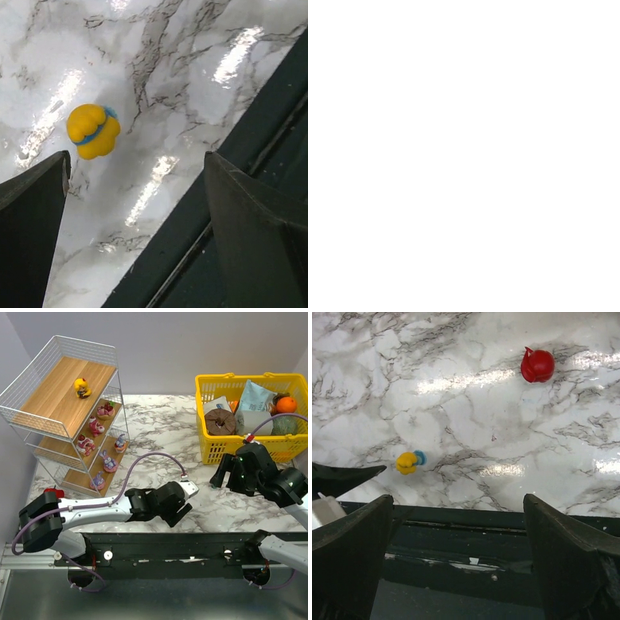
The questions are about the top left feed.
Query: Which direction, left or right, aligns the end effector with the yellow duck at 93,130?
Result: left
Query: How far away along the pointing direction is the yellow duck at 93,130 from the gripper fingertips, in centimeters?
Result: 2.5 centimeters
